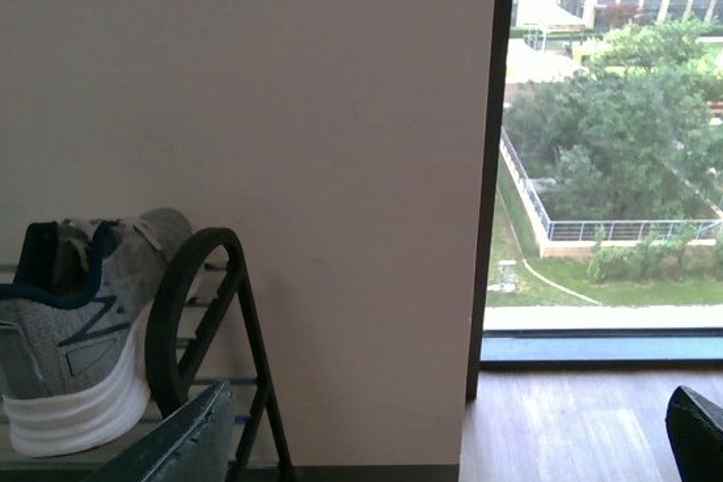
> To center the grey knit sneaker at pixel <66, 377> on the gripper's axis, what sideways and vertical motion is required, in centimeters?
It's 22.9 cm to the left and 15.0 cm down.
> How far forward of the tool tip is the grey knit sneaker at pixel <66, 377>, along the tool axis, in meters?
The grey knit sneaker at pixel <66, 377>: 0.181 m.
